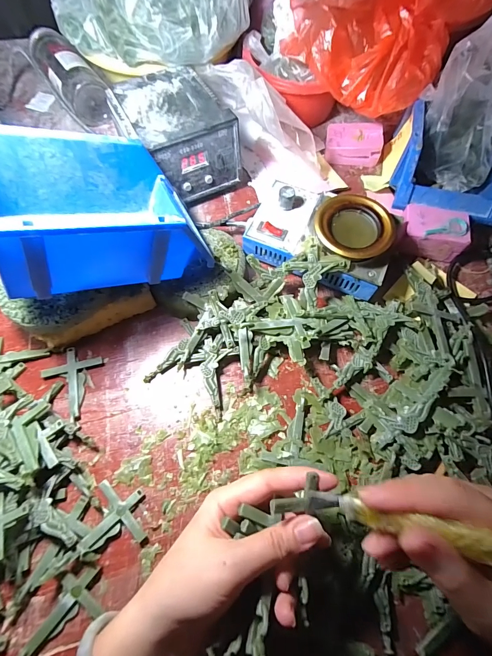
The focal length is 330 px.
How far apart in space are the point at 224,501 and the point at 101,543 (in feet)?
0.390

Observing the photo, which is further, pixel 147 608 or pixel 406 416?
pixel 406 416

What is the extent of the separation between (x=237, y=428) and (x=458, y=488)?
0.597 feet

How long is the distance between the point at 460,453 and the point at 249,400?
190 millimetres

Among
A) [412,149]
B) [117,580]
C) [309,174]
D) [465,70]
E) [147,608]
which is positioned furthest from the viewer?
[309,174]

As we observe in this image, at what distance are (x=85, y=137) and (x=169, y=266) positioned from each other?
0.418ft

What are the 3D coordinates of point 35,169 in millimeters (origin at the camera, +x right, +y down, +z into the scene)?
(-180, -136, 279)

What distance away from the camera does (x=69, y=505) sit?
283 millimetres

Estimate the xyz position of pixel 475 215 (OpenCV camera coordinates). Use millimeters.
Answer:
(263, -129, 373)

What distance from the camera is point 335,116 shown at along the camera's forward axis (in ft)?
1.578

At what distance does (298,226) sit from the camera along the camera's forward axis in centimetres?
35.1

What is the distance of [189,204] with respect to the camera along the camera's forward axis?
400 millimetres

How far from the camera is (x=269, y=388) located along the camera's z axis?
0.323 meters

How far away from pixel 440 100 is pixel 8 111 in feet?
1.884

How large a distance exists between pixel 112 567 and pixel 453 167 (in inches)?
20.98

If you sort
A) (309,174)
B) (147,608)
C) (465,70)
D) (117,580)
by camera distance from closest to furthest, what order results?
(147,608)
(117,580)
(465,70)
(309,174)

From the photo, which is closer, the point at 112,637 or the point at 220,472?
the point at 112,637

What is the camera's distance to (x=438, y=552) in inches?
6.19

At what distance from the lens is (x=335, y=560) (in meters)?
0.258

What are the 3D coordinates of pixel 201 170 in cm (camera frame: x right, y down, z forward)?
(-5.1, -18.3, 37.8)

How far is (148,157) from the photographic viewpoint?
318mm

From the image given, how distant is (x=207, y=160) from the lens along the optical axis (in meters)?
0.371
